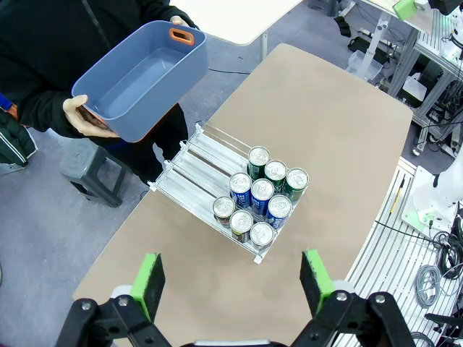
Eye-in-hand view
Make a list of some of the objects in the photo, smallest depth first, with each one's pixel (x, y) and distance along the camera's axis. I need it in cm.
- silver can: [262, 234], 55.1 cm
- blue can: [279, 209], 55.2 cm
- silver can: [241, 221], 56.5 cm
- blue can: [262, 189], 57.2 cm
- green can: [296, 181], 57.5 cm
- silver can: [223, 207], 58.1 cm
- blue can: [240, 183], 58.4 cm
- green can: [275, 171], 58.8 cm
- green can: [259, 156], 60.4 cm
- coiled gray cable: [427, 277], 67.6 cm
- white metal rack: [390, 258], 73.4 cm
- white metal rack: [200, 173], 74.9 cm
- gray plastic stool: [82, 161], 135.0 cm
- clear plastic container: [356, 59], 198.0 cm

